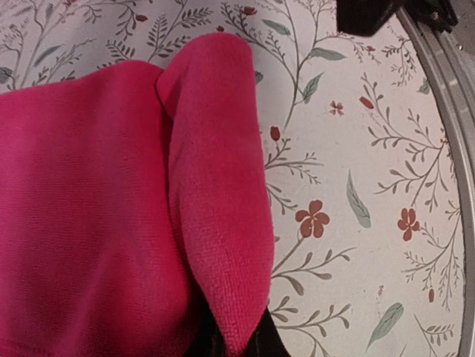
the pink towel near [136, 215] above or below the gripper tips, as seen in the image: above
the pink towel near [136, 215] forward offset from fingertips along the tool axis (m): 0.013
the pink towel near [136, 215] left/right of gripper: left
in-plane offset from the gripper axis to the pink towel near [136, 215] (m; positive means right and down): [-0.038, -0.034]
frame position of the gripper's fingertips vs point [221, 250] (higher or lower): lower
